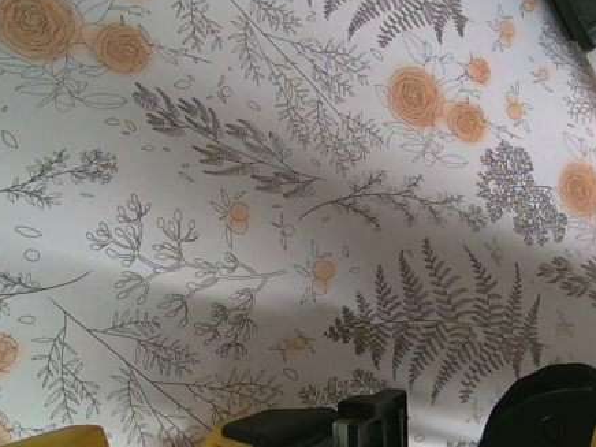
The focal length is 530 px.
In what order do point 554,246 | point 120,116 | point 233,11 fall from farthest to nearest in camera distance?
1. point 554,246
2. point 233,11
3. point 120,116

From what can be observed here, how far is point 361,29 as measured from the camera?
1.111 feet

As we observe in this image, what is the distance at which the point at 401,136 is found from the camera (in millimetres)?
336

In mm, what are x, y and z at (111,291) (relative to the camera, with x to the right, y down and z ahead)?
(-92, 34, 272)

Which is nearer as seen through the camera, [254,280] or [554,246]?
[254,280]

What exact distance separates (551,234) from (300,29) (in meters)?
0.220

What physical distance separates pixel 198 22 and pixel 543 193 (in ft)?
0.829

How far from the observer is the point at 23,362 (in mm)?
256

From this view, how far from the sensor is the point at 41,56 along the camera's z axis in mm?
279

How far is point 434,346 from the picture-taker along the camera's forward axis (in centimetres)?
32.2

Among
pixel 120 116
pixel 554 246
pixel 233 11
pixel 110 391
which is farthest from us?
pixel 554 246

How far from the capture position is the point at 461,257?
337 millimetres

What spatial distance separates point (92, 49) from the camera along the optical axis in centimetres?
28.7

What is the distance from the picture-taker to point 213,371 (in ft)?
0.921

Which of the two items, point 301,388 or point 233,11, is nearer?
point 301,388

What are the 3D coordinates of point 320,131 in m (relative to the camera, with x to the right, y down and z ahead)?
(0.014, -0.054, 0.319)

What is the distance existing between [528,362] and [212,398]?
0.685ft

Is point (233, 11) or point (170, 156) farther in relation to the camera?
point (233, 11)

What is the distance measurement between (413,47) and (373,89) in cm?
4.4

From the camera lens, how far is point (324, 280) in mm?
306

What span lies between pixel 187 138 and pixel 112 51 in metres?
0.058

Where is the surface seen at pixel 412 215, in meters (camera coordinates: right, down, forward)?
(0.072, -0.005, 0.330)

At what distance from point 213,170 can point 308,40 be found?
100 mm
